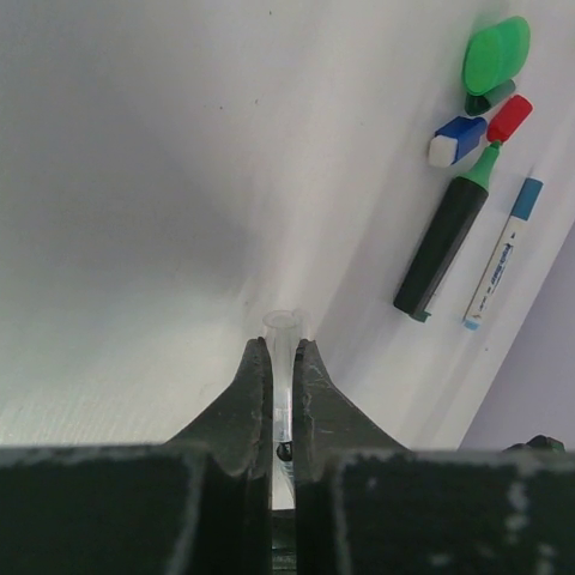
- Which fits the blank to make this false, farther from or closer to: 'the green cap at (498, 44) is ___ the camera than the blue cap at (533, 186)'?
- farther from
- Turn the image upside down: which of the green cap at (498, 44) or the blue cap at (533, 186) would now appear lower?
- the green cap
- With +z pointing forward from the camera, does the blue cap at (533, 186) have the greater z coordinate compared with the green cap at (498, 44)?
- yes
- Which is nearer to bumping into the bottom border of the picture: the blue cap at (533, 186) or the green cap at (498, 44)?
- the blue cap
